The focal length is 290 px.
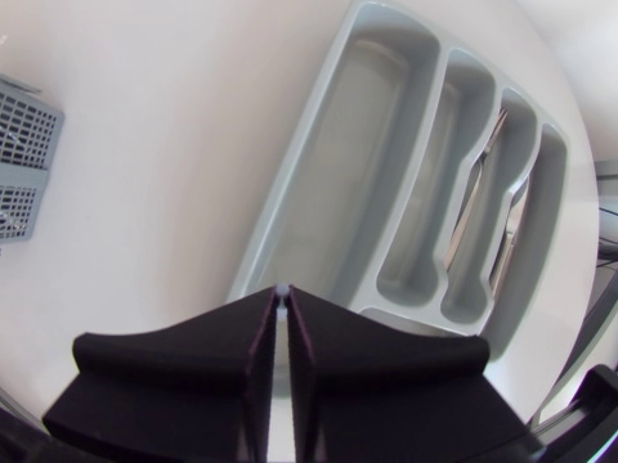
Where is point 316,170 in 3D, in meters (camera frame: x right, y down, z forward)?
(0.006, -0.051, 0.239)

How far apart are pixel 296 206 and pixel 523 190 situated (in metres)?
0.253

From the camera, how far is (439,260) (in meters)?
0.231

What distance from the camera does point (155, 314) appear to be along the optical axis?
0.229m

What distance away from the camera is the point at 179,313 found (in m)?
0.232

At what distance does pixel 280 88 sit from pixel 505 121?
0.235m

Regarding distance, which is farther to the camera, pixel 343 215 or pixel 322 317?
pixel 343 215

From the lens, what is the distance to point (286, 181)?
0.187 meters

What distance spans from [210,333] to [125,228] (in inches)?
8.33

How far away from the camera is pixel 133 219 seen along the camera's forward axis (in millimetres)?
221

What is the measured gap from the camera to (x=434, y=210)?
24.9cm

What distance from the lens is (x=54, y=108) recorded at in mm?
196

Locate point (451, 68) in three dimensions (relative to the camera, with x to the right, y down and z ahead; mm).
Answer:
(136, -148, 219)

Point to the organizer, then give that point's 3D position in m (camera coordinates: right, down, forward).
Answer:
[362, 153], at (0.047, -0.066, 0.243)

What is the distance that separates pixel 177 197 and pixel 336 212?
0.135 metres

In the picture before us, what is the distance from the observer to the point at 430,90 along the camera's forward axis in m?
0.192
